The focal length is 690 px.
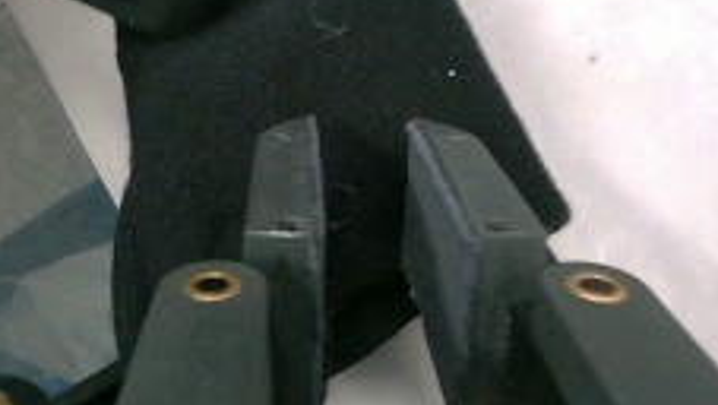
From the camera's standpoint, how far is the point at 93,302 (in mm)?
149

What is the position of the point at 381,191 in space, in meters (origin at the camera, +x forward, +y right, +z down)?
(0.100, 0.003, -0.002)

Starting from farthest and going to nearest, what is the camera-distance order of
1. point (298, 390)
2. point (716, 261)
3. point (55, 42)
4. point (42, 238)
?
point (55, 42), point (42, 238), point (716, 261), point (298, 390)

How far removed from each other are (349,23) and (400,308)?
0.04 metres

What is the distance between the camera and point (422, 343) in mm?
136

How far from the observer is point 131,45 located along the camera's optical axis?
115 millimetres

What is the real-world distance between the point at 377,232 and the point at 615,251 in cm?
5.9

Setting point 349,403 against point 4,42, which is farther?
point 4,42

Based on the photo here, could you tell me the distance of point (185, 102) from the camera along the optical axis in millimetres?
105

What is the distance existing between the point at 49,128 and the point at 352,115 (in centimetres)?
10.6

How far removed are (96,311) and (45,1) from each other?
9.9 cm

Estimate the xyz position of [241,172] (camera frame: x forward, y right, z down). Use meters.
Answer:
(0.100, -0.017, -0.004)

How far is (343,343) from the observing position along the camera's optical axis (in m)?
0.11

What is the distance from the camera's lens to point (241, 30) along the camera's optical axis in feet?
0.35

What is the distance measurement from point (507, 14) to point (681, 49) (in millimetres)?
38

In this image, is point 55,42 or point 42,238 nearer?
point 42,238

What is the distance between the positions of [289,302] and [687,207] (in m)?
0.10

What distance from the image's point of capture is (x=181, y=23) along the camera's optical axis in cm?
10.8

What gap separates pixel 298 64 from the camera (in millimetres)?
104

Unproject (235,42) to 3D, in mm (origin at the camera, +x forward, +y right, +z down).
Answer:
(107, -20, -26)

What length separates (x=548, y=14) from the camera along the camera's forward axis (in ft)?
0.53

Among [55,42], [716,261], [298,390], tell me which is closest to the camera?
[298,390]

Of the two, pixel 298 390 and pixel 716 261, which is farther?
pixel 716 261
